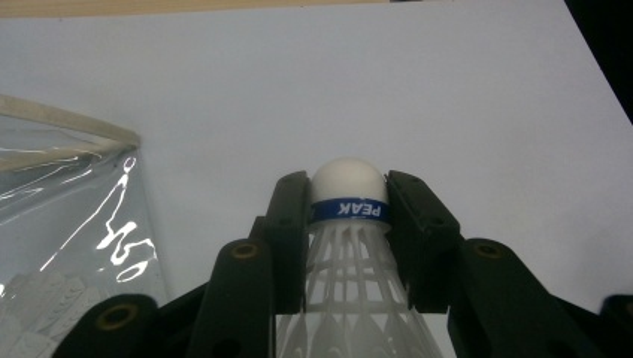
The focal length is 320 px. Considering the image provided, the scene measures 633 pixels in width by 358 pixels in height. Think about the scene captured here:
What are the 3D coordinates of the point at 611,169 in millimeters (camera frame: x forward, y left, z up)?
(387, -357, 11)

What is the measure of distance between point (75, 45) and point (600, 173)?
546 mm

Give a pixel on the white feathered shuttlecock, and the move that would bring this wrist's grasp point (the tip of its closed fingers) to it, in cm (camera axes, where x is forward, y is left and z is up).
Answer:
(348,246), offset (-2.7, 0.2, -1.1)

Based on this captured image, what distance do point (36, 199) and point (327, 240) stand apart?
21.9cm

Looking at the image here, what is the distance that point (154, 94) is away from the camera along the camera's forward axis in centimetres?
25.0

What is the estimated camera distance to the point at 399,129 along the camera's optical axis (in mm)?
311

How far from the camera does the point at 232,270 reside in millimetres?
65

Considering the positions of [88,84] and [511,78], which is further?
[511,78]

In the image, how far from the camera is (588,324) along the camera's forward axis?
60 millimetres

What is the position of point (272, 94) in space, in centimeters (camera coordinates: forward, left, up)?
(28.0, 3.7, 7.3)

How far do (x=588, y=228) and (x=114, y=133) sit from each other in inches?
18.24

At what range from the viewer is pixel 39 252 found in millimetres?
201

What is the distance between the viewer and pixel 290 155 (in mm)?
270

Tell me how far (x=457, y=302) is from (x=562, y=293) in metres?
0.335

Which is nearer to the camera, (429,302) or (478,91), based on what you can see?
(429,302)

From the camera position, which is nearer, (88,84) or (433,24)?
(88,84)

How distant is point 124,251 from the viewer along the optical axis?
215mm

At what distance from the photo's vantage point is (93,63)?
9.55 inches
